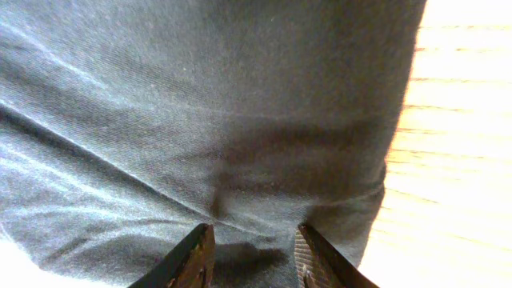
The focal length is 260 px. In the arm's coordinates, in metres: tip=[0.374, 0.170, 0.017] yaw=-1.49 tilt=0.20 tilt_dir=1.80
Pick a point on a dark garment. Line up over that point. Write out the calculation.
Dark garment: pixel (198, 111)
Going straight down, the gripper lands at: (262, 205)
Offset right in the picture ≈ -0.027 m
Offset up in the picture ≈ 0.040 m
Picture right, in the arm's axes = (cos(yaw), sin(yaw)) = (cos(-1.49), sin(-1.49)) = (0.081, -0.997)
Picture up, in the arm's axes = (-sin(yaw), cos(yaw)) = (0.997, 0.081)
Move = offset right × picture right + offset up × picture up = -0.027 × (0.081, -0.997) + 0.040 × (0.997, 0.081) = (0.038, 0.030) m
Goal = tip + move = (0.374, 0.170) + (0.038, 0.030) = (0.412, 0.200) m
Length of the move = √(0.038² + 0.030²) = 0.048 m
Lined up already (within 0.02 m)? 0.048 ≥ 0.02, so no
